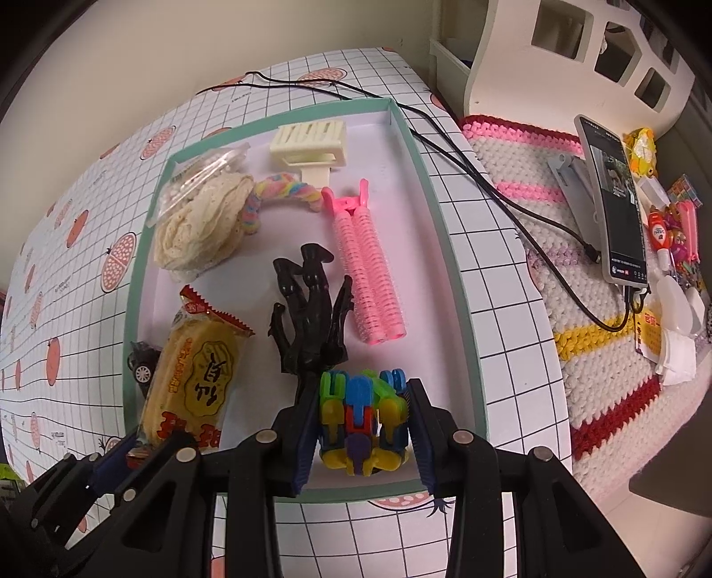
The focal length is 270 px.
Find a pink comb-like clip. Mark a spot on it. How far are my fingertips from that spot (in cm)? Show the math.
Where the fingertips would meet: pixel (363, 388), depth: about 12.9 cm
Pink comb-like clip: pixel (379, 318), depth: about 14.7 cm
Ahead = object depth - fingertip depth = 14.7 - 12.9 = 1.8 cm
Right of the fingertips: about 0.9 cm
Down from the fingertips: about -3.4 cm
Straight-line distance = sqrt(ahead^2 + right^2 + down^2) = sqrt(1.8^2 + 0.9^2 + (-3.4)^2) = 4.0 cm
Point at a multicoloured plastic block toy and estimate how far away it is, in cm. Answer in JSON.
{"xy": [362, 410], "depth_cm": 9.2}
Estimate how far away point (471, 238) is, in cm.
18.3
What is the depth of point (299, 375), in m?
0.140
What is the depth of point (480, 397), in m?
0.126
